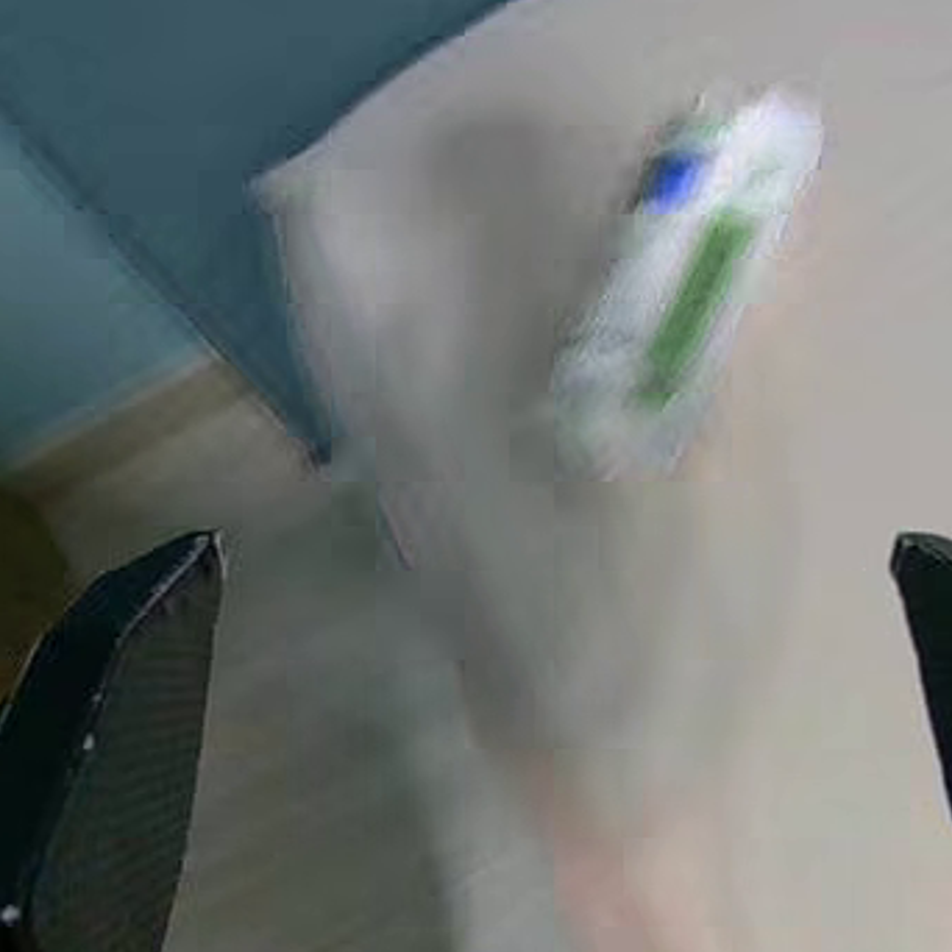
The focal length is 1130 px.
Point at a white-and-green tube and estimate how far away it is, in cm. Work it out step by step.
Position in the image: (688, 282)
Endpoints: (612, 251), (741, 311)
Size in the image = √((741 - 612)² + (311 - 251)²) = 142 px
Physical size ≈ 4.6 cm
Distance from the camera = focal length × physical size / size in the image = 1130 × 4.6 / 142 = 36.6 cm
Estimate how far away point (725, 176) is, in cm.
37.3
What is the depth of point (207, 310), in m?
0.511
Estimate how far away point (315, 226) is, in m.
0.411
